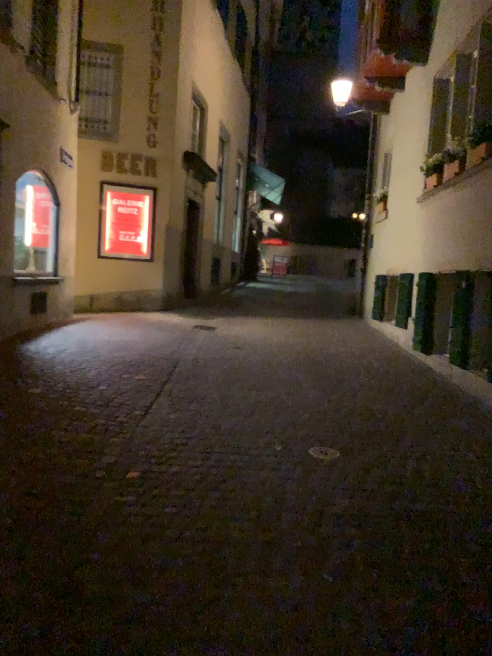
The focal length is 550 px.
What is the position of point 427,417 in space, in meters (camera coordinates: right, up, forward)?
(1.52, -0.81, 4.57)

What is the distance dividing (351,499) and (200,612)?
1.23 m

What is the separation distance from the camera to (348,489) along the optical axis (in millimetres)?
3119

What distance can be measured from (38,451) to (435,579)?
2.31 meters

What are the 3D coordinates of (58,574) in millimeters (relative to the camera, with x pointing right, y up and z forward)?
(-745, -1014, 2199)

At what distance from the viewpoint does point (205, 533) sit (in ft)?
8.44

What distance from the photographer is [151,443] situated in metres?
3.71

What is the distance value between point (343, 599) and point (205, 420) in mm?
2234

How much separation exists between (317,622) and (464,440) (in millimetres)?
2519

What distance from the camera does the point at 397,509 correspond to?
9.43 ft

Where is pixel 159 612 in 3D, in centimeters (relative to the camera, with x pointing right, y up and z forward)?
(-31, -106, 200)

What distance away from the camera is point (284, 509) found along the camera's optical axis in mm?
2836

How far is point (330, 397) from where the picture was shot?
495cm

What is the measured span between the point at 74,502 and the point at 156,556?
0.67 metres

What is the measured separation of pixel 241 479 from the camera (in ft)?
10.4

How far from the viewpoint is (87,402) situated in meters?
4.49

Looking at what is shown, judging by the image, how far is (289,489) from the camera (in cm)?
308
